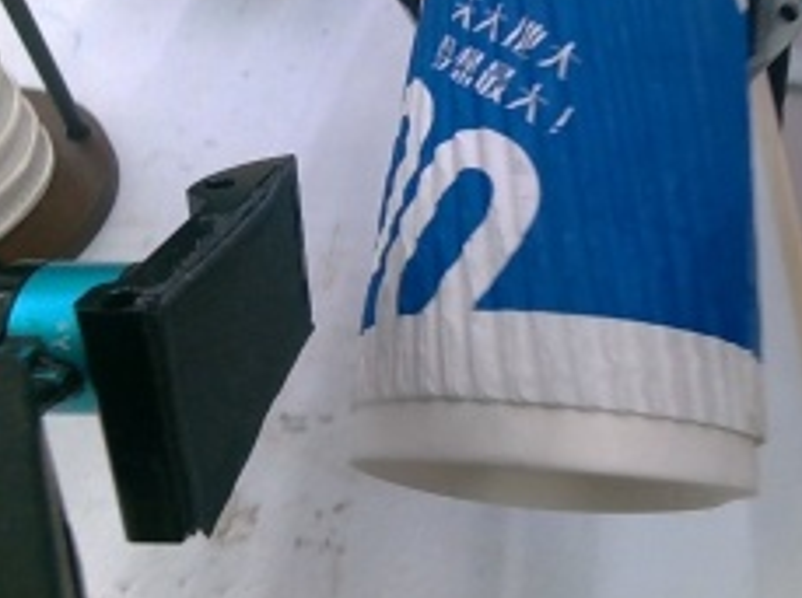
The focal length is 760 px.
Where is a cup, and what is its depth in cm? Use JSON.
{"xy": [558, 386], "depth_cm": 8.2}
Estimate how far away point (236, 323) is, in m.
0.083
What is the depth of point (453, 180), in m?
0.094
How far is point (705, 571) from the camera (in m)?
0.211
